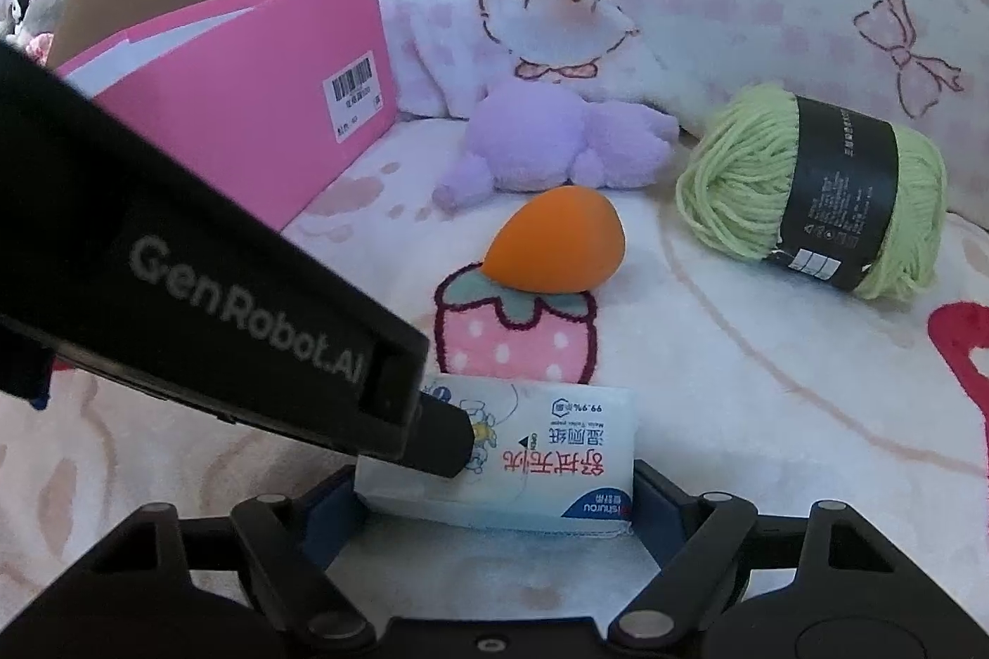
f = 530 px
> Would the left arm have the shorter reach to the large pillow near column 821, row 15, if arms stood at the photo's left and right edges?
no
> On which side should I place a label so it sits over the large pillow near column 821, row 15, right or left?
right
